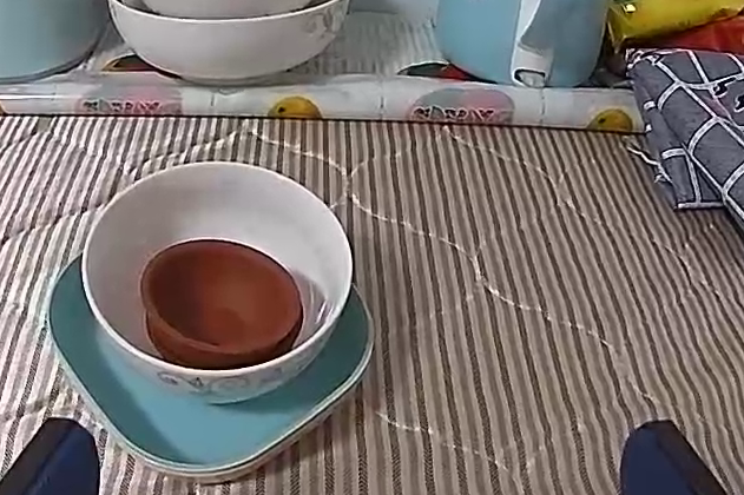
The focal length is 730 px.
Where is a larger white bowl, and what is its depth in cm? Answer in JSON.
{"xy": [191, 48], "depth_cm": 49.2}
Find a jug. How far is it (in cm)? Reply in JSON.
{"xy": [27, 6], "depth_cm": 51.5}
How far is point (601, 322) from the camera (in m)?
0.414
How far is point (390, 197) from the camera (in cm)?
48.1
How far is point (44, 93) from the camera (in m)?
0.508
